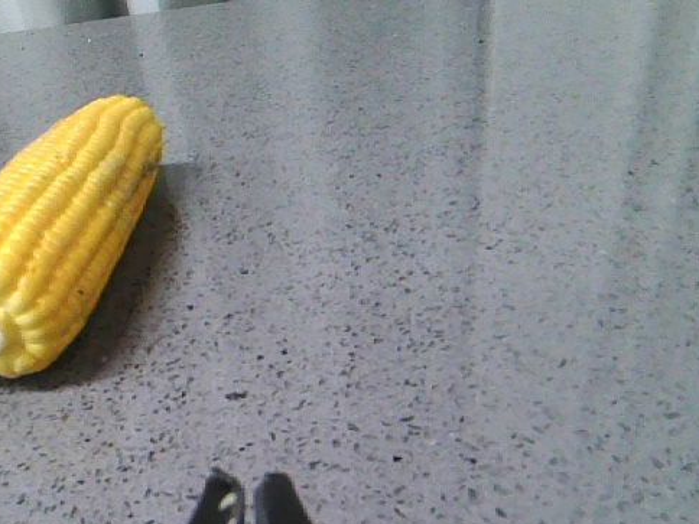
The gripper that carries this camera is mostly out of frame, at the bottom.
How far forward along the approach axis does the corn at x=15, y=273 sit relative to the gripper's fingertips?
Around 9.3 centimetres to go.
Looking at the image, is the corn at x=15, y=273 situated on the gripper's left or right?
The corn at x=15, y=273? left.
